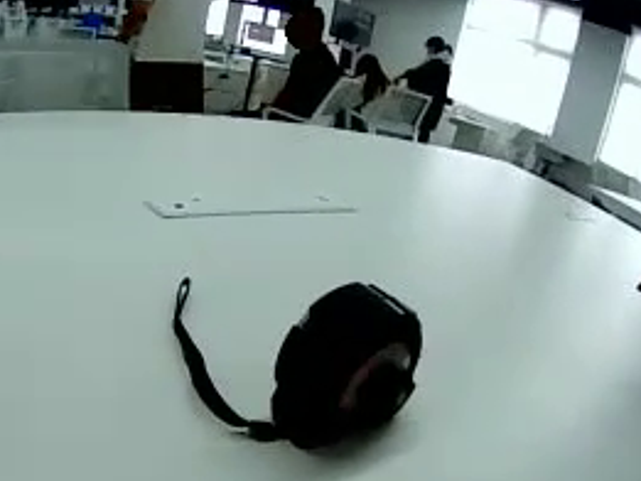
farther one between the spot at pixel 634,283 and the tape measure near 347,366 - the spot at pixel 634,283
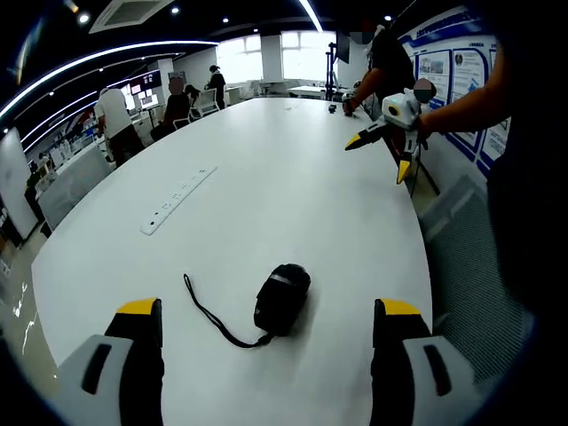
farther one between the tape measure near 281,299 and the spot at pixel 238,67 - the spot at pixel 238,67
